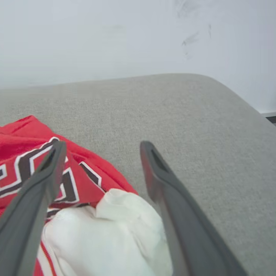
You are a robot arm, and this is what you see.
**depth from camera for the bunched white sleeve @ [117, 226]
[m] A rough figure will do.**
0.13 metres, roughly.

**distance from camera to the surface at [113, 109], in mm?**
Close to 312 millimetres.

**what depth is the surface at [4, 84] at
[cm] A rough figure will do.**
The depth is 49 centimetres.

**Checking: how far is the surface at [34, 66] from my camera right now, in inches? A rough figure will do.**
Around 19 inches.

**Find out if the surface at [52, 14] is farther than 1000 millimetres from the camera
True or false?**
false

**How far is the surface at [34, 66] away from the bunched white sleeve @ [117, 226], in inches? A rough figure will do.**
About 21 inches apart.

